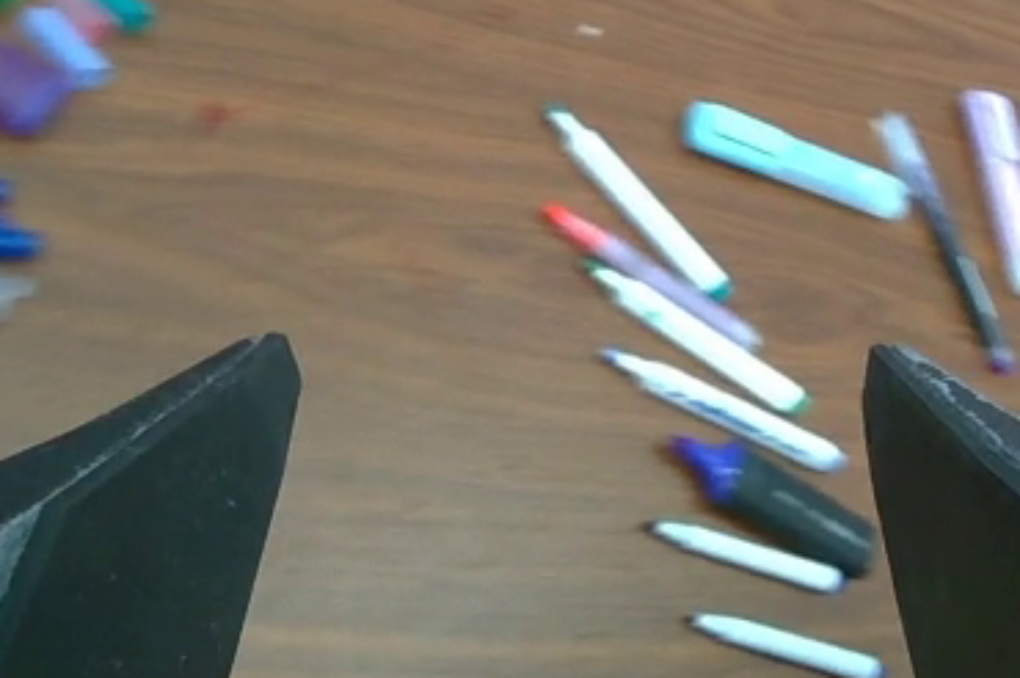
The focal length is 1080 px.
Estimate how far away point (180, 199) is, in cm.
37.8
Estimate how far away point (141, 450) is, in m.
0.102
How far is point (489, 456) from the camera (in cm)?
39.0
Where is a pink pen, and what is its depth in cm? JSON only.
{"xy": [602, 246], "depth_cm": 44.2}
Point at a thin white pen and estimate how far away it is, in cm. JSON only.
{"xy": [767, 640], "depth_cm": 40.3}
